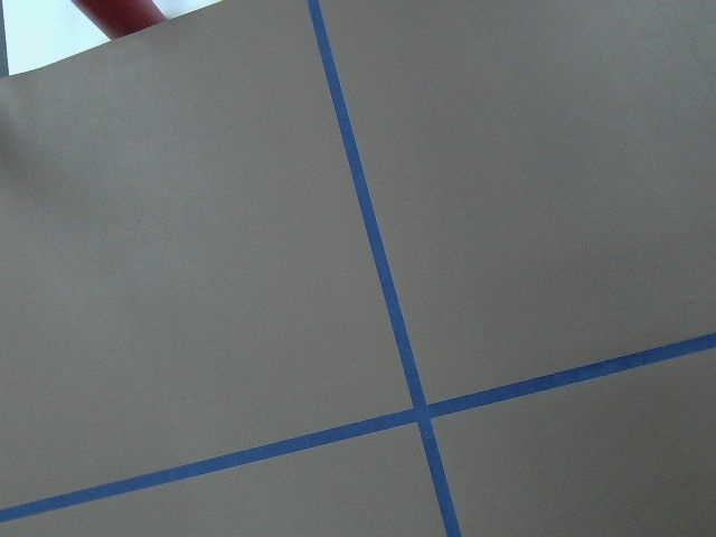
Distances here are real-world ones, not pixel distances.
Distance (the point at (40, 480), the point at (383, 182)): 38 cm.
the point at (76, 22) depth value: 57 cm.
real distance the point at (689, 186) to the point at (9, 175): 59 cm.
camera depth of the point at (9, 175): 49 cm.
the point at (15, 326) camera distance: 46 cm.
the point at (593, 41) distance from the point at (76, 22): 53 cm.
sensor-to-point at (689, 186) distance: 39 cm.
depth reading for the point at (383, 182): 43 cm.
